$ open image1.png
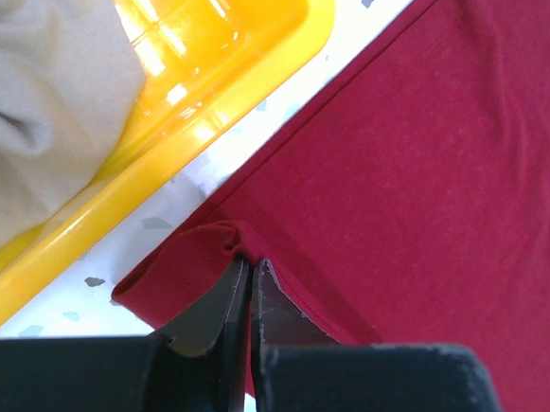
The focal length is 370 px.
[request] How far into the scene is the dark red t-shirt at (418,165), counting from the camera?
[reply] Roughly 22.8 cm from the viewpoint.
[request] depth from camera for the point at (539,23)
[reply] Roughly 23.3 cm from the viewpoint.
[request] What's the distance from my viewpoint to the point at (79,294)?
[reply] I'd say 18.2 cm.
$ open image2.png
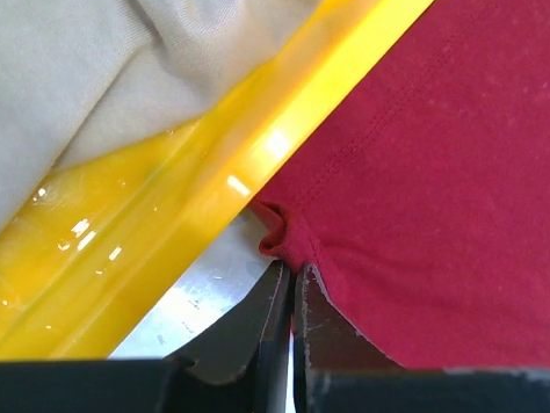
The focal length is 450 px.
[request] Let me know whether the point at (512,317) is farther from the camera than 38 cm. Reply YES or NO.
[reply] NO.
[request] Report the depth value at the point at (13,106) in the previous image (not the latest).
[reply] Approximately 13.3 cm.
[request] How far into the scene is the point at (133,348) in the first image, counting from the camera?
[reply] Roughly 3.3 cm.
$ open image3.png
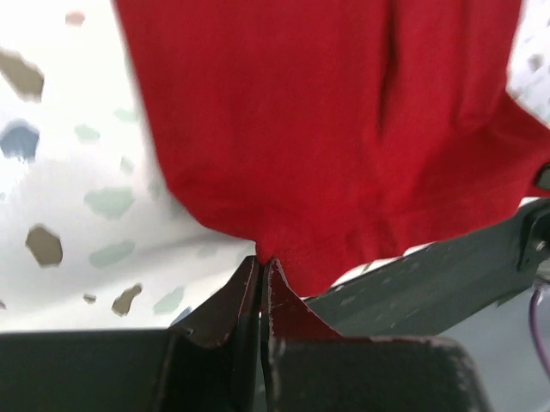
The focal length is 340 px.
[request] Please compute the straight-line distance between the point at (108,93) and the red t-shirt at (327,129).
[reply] The distance is about 10.8 cm.
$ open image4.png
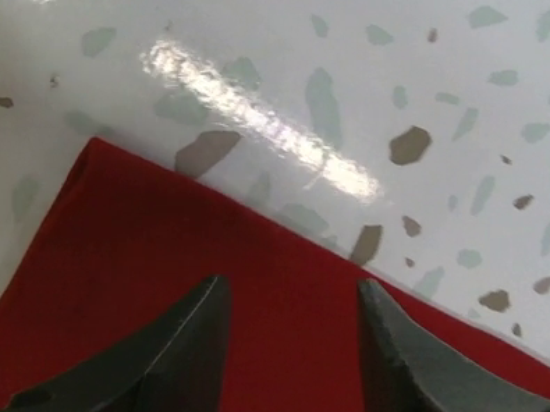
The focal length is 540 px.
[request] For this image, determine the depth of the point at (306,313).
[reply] It's 20.8 cm away.
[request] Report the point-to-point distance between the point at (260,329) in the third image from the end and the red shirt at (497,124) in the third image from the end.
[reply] Best guess: 18.1 cm.
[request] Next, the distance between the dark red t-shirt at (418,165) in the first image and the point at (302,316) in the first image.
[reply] About 16.9 cm.
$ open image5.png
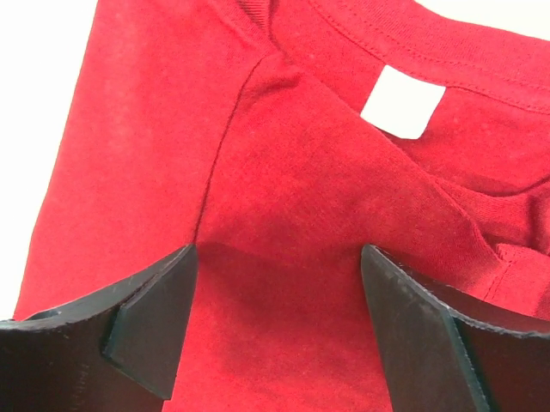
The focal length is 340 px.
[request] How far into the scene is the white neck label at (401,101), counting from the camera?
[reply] 13.6 cm from the camera.
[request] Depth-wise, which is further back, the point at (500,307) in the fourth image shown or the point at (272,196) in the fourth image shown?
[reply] The point at (500,307) in the fourth image shown is deeper.
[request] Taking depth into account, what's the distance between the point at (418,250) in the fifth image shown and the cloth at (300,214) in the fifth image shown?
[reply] Best guess: 5.0 cm.
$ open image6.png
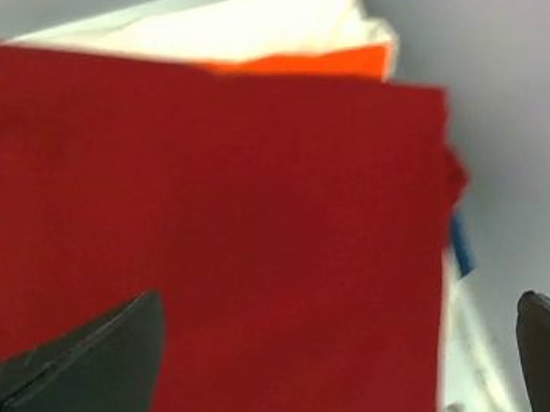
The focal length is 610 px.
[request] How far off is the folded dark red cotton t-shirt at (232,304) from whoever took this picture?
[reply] It's 28.9 cm away.
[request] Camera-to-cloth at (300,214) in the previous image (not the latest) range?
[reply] That's 13.8 cm.
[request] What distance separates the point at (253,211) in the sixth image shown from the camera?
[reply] About 29.6 cm.
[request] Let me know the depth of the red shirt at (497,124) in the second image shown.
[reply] The depth is 21.5 cm.
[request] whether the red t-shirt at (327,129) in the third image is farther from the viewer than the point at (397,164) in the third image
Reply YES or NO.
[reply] NO.
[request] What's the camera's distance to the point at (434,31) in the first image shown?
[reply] The point at (434,31) in the first image shown sits about 21.0 cm away.
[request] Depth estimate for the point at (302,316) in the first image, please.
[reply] That's 8.9 cm.
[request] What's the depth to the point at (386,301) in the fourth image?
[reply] It's roughly 12.1 cm from the lens.
